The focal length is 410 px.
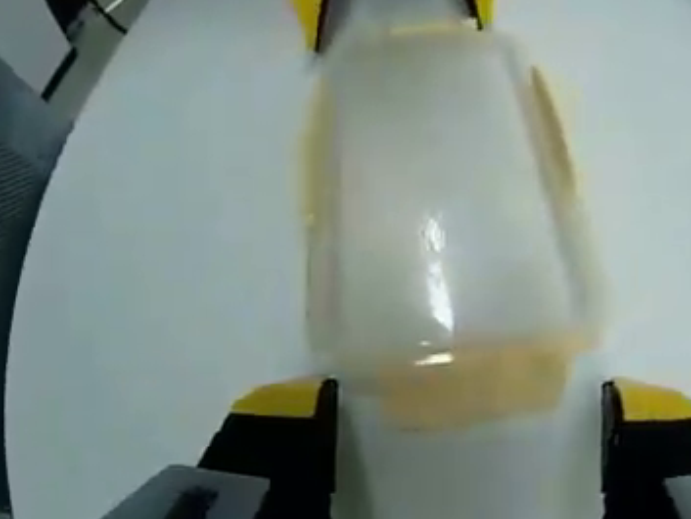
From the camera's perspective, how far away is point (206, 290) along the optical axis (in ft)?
0.577

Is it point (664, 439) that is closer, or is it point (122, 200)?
point (664, 439)

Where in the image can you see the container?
(445,196)

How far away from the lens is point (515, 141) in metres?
0.171

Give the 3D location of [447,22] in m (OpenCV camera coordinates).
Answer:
(0.056, -0.144, 0.218)

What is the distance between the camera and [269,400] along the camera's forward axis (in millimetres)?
106

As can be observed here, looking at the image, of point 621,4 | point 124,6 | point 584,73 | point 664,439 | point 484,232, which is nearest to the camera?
point 664,439

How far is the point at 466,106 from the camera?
7.26 inches

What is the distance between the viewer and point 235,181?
0.197m

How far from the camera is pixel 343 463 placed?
0.449ft

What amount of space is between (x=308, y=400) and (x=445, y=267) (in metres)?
0.077

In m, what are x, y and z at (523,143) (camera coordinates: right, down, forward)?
(0.080, -0.052, 0.170)

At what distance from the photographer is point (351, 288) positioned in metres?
0.160

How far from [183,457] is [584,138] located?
22.9 cm

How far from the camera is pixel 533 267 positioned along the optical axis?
14.7 centimetres

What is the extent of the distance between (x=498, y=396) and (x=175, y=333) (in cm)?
13.3

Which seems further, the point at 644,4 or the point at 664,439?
the point at 644,4

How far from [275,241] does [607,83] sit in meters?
0.191
